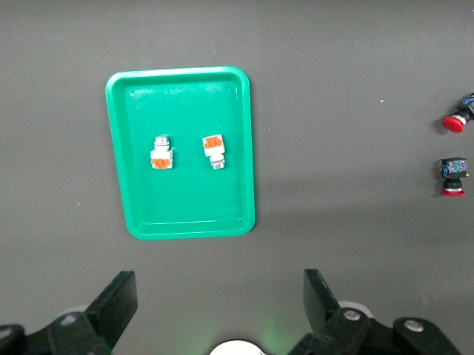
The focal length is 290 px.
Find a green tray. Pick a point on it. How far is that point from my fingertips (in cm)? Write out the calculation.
Where the fingertips would meet: pixel (221, 289), depth: about 16.4 cm
Green tray: pixel (189, 200), depth: about 60.3 cm
Forward = object depth - fingertip depth = 60.3 - 16.4 = 43.9 cm
Right of the fingertips: about -9.3 cm
Down from the fingertips: about -2.2 cm
Distance = sqrt(forward^2 + right^2 + down^2) = sqrt(43.9^2 + (-9.3)^2 + (-2.2)^2) = 44.9 cm
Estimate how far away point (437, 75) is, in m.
0.547
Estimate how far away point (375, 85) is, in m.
0.551
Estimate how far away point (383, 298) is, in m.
0.671
